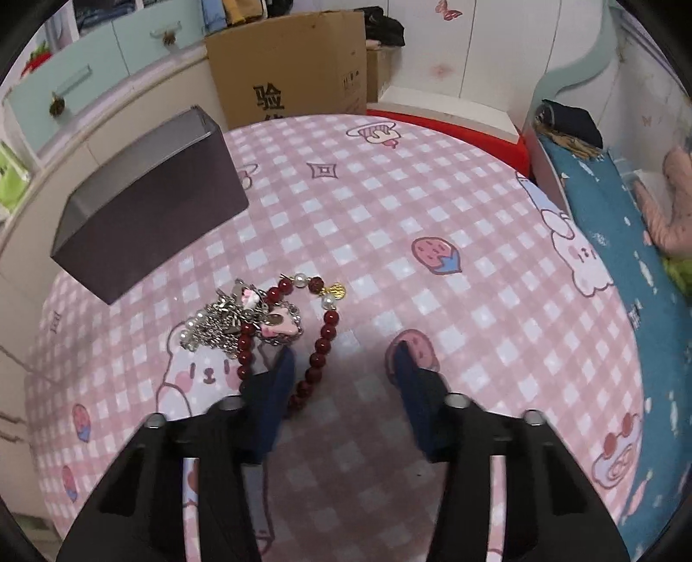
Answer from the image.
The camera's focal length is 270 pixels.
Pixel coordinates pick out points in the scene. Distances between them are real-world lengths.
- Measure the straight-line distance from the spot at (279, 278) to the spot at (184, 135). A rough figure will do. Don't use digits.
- Seventeen centimetres
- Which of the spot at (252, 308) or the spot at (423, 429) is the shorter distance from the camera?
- The spot at (423, 429)
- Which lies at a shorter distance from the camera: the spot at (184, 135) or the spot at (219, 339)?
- The spot at (219, 339)
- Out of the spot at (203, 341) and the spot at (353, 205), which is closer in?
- The spot at (203, 341)
